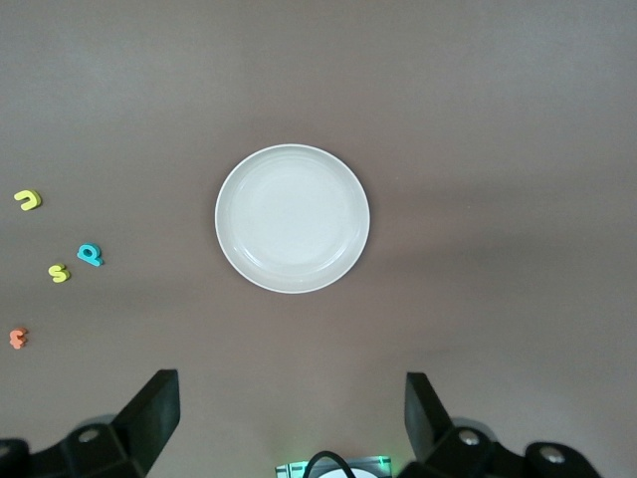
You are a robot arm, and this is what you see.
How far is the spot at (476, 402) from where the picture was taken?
62.0 centimetres.
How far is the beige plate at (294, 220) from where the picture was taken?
51.5 centimetres.
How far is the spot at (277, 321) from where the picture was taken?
56.5 centimetres.
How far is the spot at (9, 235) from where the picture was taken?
51.2 centimetres.
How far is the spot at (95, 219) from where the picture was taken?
51.0 centimetres.
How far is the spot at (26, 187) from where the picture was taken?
49.3 centimetres.
